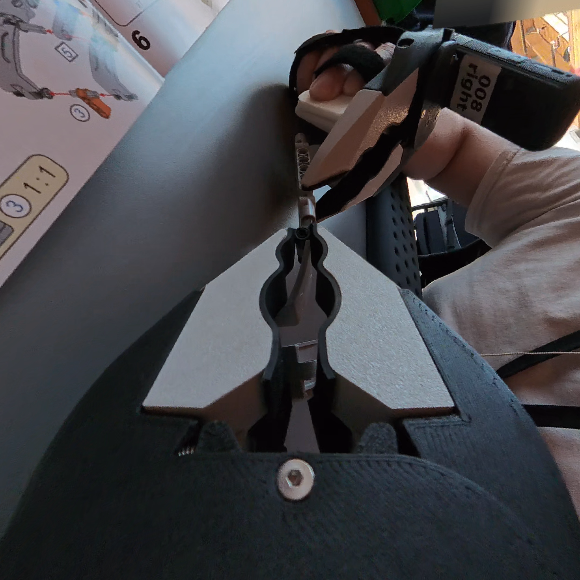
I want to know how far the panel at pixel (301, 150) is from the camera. That's 7.1in.
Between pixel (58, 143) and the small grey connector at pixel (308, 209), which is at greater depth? Farther: the small grey connector at pixel (308, 209)
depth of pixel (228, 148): The camera is 6.6in from pixel (228, 148).
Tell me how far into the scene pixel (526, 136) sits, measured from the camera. It's roughly 7.6in from the lens.
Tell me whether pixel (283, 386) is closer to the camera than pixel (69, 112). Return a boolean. False
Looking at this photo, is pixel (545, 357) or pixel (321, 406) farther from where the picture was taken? Looks like pixel (545, 357).
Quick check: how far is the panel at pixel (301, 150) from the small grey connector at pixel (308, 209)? Approximately 2.1in.
